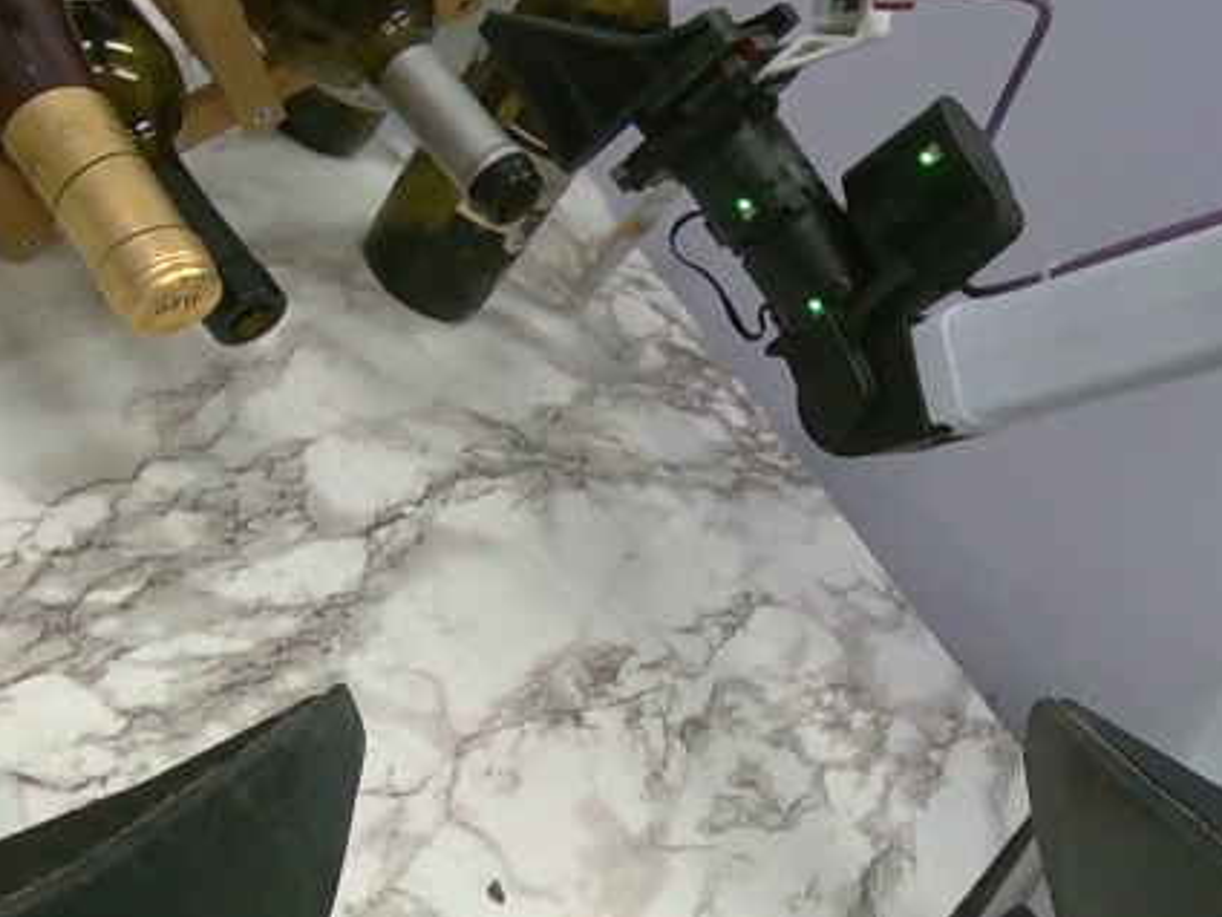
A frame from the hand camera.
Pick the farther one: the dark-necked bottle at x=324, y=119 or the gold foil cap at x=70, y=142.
The dark-necked bottle.
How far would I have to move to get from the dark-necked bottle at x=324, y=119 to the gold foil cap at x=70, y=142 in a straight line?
37 cm.
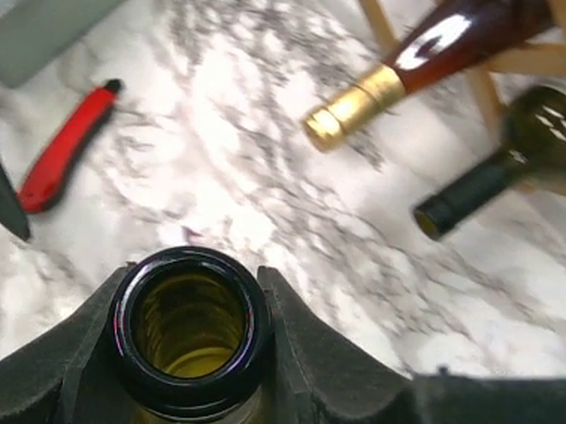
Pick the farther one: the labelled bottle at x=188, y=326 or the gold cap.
The gold cap.
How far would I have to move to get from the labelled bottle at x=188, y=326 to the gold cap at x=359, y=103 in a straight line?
26 cm.
